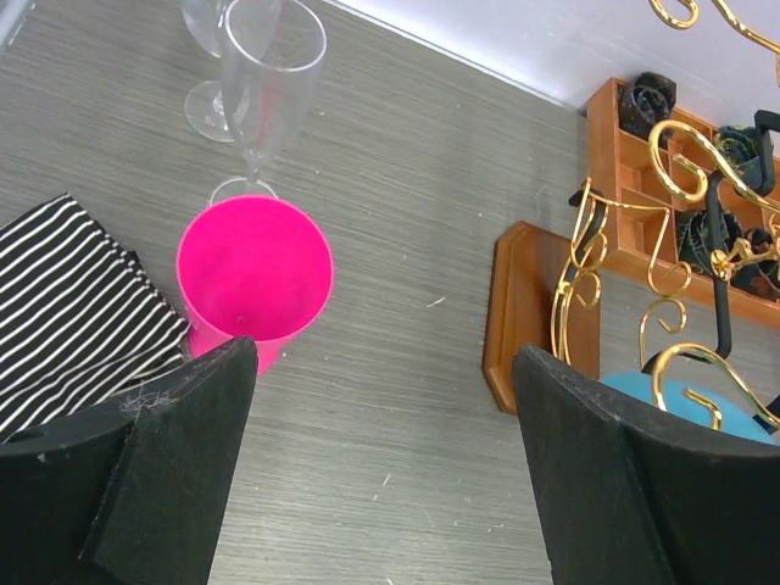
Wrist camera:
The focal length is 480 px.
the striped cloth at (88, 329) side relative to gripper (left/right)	Left
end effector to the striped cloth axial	11.9 centimetres
